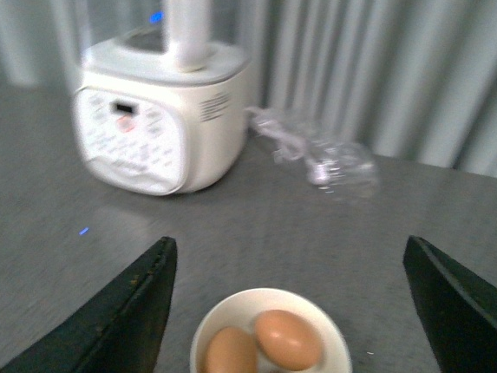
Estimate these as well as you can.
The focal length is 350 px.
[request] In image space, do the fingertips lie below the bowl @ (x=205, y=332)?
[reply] no
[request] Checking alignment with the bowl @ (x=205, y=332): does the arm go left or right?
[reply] left
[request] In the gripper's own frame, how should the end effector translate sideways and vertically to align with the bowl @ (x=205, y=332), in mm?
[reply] 48 millimeters to the left; 177 millimeters down
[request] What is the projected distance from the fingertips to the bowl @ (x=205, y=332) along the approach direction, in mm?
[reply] 93 millimeters
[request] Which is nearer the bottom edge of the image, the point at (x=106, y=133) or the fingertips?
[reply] the fingertips
